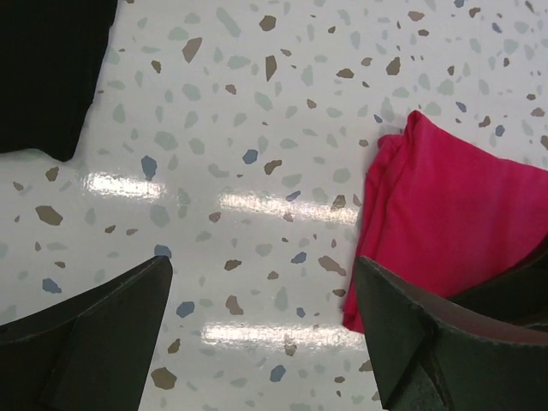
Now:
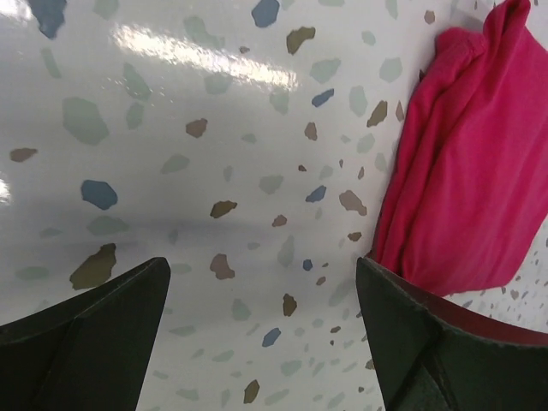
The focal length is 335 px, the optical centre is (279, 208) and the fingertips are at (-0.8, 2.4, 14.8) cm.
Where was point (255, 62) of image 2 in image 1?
[247, 181]
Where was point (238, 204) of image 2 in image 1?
[242, 262]
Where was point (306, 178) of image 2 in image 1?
[289, 246]
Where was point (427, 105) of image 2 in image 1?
[376, 180]
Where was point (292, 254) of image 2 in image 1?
[286, 302]
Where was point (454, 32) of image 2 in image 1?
[382, 138]
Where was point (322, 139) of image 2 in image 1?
[297, 221]
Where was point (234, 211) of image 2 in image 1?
[240, 266]
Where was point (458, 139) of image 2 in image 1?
[397, 198]
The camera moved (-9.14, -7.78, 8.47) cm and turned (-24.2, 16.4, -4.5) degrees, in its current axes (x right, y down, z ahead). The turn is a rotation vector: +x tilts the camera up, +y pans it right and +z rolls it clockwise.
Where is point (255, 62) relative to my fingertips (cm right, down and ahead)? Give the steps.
Match in image 1: (247, 181)
Lens distortion: small
Corrected for the turn = (247, 181) rotated by (24.2, -16.4, 4.5) degrees = (140, 6)
Shift in x = 140 - 255 = -115 px
Pixels from centre = 140 - 279 = -139 px
Depth = (focal length × move right - pixels from centre × move ahead) / shift = (335 × (-9.14) - (-139) × 8.47) / (-115) = (-3061.9 - (-1177.33)) / (-115) = -1884.57 / (-115) = 16.4 cm
Right of the camera = (x - centre x) × depth / focal length = (255 - 279) × 16.4 / 335 = -1.2 cm
Down from the camera = (y - centre y) × depth / focal length = (62 - 208) × 16.4 / 335 = -7.1 cm
From the fingertips = (right, down, depth) - fingertips = (-1.2, -7.1, 16.4) - (-0.8, 2.4, 14.8) = (-0.4, -9.5, 1.6) cm
If I closed now, would that point be between the fingertips? no
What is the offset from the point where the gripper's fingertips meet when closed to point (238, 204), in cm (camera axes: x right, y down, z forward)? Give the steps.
Match in image 1: (242, 262)
Lens distortion: small
Corrected for the turn = (242, 262) rotated by (24.2, -16.4, 4.5) degrees = (136, 108)
Shift in x = 136 - 238 = -102 px
Pixels from centre = 136 - 279 = -143 px
Depth = (focal length × move right - pixels from centre × move ahead) / shift = (335 × (-9.14) - (-143) × 8.47) / (-102) = (-3061.9 - (-1211.21)) / (-102) = -1850.69 / (-102) = 18.1 cm
Right of the camera = (x - centre x) × depth / focal length = (238 - 279) × 18.1 / 335 = -2.2 cm
Down from the camera = (y - centre y) × depth / focal length = (204 - 208) × 18.1 / 335 = -0.2 cm
From the fingertips = (right, down, depth) - fingertips = (-2.2, -0.2, 18.1) - (-0.8, 2.4, 14.8) = (-1.4, -2.6, 3.3) cm
If I closed now, would that point be between the fingertips? no
